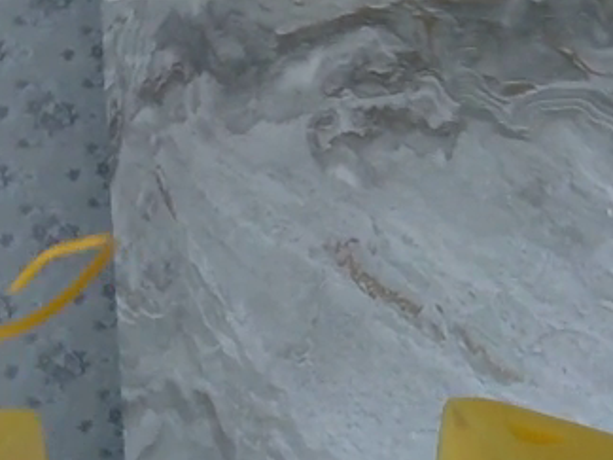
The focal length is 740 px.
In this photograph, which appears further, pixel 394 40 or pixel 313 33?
pixel 313 33

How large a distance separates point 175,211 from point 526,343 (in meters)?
0.300

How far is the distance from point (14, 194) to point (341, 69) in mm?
402

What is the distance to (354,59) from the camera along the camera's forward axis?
0.350m

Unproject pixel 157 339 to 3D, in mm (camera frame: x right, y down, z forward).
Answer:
(-112, 82, 558)

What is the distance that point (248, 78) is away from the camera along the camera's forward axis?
1.412ft

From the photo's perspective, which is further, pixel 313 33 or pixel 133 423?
pixel 133 423

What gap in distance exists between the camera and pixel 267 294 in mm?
427

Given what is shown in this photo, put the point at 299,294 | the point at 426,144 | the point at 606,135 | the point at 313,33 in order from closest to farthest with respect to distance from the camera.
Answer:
the point at 606,135 → the point at 426,144 → the point at 313,33 → the point at 299,294

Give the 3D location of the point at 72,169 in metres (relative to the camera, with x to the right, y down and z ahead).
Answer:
(-0.219, -0.056, 0.675)

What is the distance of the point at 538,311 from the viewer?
0.910ft

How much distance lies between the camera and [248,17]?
0.426 meters

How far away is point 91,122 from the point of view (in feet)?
2.258

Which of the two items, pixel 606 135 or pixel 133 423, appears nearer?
pixel 606 135

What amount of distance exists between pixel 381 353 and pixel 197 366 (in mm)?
193

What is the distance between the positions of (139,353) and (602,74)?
0.440 meters

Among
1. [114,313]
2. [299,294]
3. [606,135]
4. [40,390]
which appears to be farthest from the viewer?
[114,313]

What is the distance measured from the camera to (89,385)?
678mm

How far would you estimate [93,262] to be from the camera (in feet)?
2.246

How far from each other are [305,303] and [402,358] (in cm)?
7.5

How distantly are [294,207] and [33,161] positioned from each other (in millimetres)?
356

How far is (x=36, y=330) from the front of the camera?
0.652 m

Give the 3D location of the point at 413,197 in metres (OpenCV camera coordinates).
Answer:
(0.045, -0.014, 0.324)
